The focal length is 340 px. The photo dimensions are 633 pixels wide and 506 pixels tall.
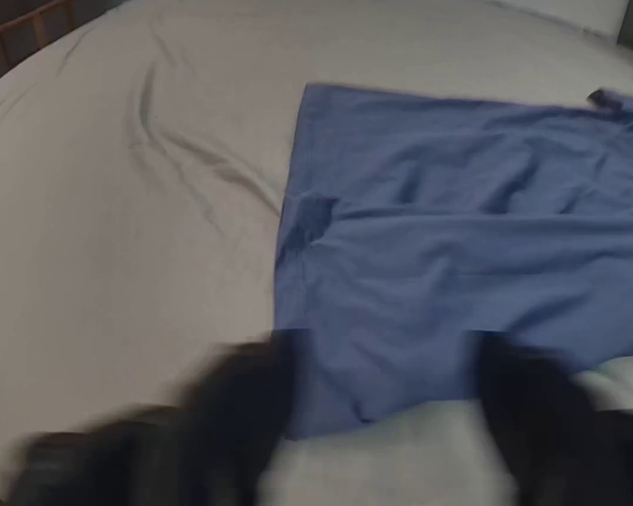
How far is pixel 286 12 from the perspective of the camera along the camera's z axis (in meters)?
0.634

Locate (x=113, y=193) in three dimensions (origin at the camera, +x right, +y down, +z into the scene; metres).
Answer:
(-0.192, -0.045, 0.281)

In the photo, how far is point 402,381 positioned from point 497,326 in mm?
72

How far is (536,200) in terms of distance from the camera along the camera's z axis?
26.1 cm

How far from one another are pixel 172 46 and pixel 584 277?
0.692 metres

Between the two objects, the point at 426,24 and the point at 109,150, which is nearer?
the point at 109,150

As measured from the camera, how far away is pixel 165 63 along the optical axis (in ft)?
1.512

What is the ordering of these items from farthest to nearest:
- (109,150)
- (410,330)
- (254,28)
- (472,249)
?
(254,28)
(109,150)
(472,249)
(410,330)

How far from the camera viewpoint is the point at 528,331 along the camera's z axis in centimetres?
18.9

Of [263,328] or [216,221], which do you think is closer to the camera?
[263,328]

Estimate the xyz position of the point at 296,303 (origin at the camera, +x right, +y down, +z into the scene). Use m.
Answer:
(-0.013, 0.032, 0.215)

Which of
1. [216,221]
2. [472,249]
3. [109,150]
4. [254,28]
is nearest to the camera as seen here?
[472,249]

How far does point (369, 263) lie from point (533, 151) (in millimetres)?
239

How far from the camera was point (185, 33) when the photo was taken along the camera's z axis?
1.833 ft

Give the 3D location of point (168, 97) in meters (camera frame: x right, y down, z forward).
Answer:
(-0.203, -0.189, 0.387)

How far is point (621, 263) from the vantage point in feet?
0.678

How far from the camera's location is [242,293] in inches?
8.76

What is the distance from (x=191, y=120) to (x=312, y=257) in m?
0.235

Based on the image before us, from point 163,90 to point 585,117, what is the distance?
61.1 cm

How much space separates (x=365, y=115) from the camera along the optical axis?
346 mm

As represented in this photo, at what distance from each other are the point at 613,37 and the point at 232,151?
5.400ft

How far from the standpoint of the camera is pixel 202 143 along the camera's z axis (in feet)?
1.055

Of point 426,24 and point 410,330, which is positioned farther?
point 426,24
